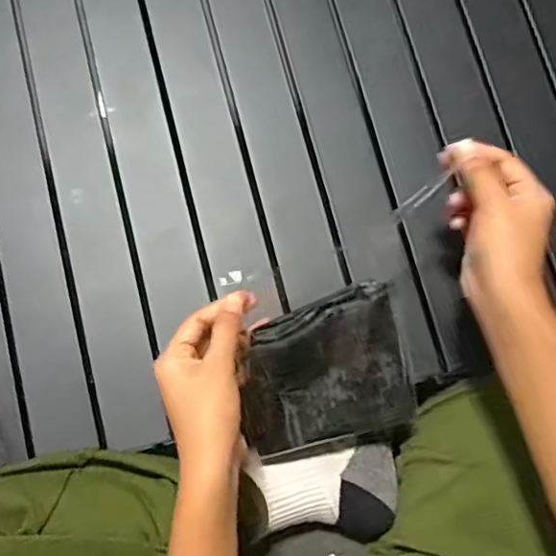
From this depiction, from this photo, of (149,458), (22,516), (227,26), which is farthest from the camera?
(227,26)

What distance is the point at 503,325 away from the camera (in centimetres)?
42.4

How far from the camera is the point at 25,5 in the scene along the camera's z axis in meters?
0.576

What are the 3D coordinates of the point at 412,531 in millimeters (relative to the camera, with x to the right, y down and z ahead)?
(112, 215, 510)

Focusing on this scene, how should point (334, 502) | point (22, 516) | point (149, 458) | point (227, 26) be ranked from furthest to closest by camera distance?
point (227, 26) > point (334, 502) > point (149, 458) > point (22, 516)

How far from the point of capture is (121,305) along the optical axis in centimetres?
51.2

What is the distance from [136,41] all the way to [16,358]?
1.024 feet

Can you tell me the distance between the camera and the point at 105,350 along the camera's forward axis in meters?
0.502

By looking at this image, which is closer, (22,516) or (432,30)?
(22,516)

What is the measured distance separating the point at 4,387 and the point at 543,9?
60.3 cm

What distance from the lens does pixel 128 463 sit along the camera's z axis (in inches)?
18.28

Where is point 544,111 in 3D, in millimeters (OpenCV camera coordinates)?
(244, -152, 596)

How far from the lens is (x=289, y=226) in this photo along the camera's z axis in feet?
1.786

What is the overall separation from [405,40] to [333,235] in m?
0.203

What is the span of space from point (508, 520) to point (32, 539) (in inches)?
14.12

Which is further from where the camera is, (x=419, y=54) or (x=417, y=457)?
(x=419, y=54)

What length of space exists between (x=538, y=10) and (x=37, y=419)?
0.591 meters

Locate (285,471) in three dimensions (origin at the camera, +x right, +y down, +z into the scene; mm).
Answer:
(5, 167, 515)

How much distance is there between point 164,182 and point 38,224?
0.116 meters

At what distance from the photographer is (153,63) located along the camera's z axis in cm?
57.1

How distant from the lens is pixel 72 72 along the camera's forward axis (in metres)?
0.563

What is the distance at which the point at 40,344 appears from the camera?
499 millimetres

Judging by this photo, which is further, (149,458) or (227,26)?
(227,26)
